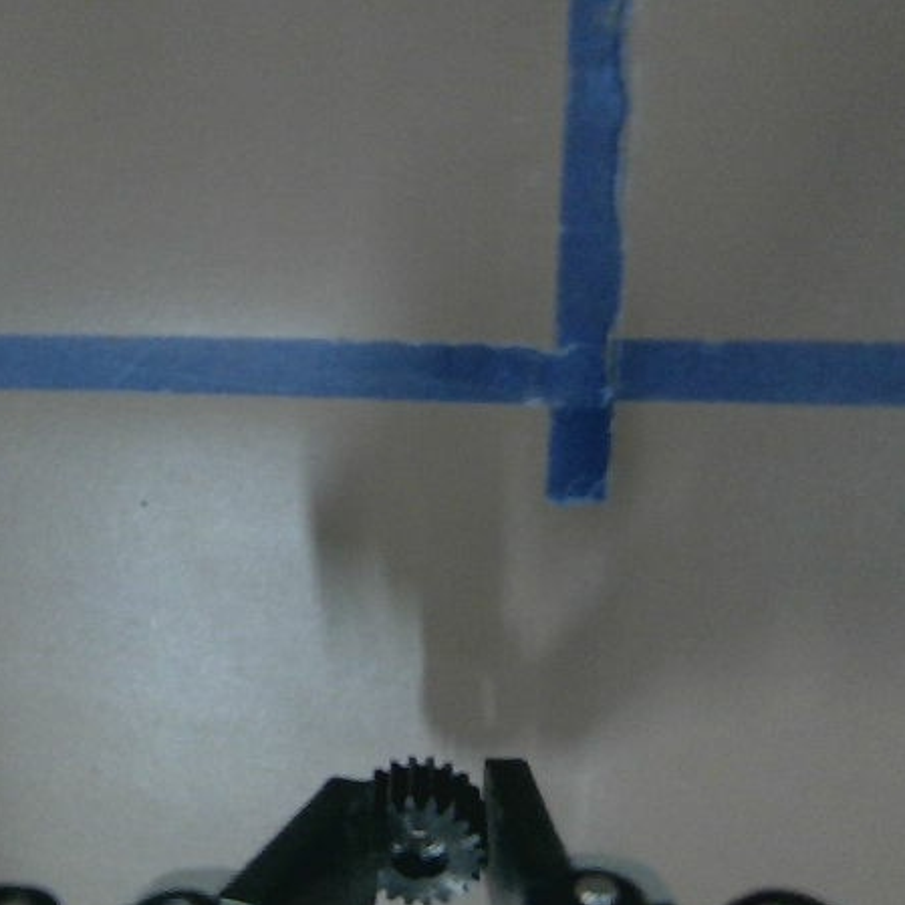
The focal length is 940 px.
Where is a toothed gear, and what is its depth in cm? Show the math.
Pixel: (430, 803)
Endpoints: (428, 758), (434, 899)
Span in the image = sqrt((434 - 428)**2 + (899 - 758)**2) = 141 px
Real span ~ 2.0 cm
Depth = focal length * real span / span in the image = 940 * 2.0 / 141 = 13.3 cm
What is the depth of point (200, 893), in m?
0.113
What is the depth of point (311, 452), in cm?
16.4
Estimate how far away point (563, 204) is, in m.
0.145
